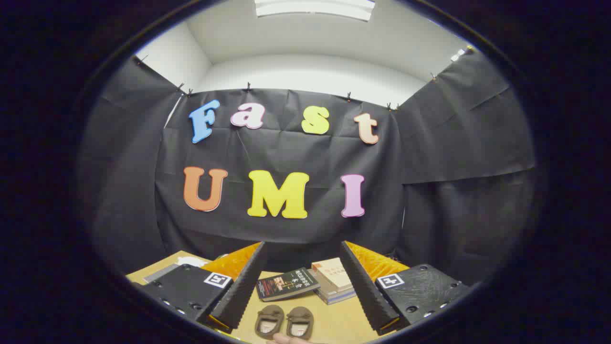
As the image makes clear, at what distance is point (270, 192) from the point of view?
86.9cm

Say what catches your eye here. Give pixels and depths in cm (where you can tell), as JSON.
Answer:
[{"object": "dark book", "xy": [286, 283], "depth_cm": 48.1}, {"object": "wooden table", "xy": [341, 320]}]

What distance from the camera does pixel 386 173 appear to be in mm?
1007

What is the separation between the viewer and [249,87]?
3.232ft

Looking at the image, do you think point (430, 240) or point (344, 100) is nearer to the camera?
point (430, 240)

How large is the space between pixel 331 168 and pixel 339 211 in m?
0.308

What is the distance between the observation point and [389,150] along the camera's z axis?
1.039 meters

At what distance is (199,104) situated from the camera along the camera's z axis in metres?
0.894

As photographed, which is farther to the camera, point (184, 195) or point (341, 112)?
point (341, 112)

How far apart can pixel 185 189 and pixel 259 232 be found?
602mm

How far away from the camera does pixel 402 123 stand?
1.003 metres

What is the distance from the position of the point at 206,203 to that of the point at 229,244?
323 millimetres

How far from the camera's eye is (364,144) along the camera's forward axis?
103.4 cm

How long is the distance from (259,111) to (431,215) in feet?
4.625

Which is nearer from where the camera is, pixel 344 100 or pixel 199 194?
pixel 199 194

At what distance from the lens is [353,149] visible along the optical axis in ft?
3.305

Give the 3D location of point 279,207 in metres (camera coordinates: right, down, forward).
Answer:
(-0.176, 0.218, 0.858)

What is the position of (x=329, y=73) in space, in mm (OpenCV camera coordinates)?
(180, -1064, 1106)
